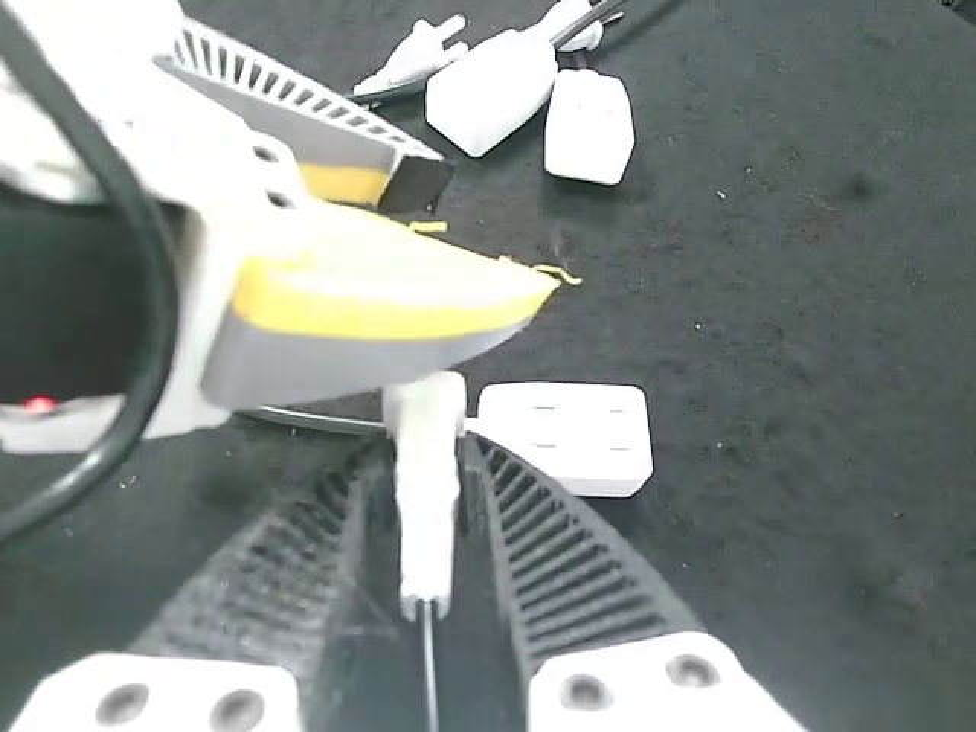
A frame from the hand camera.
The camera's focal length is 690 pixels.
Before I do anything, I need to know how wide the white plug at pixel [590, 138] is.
1.3 inches
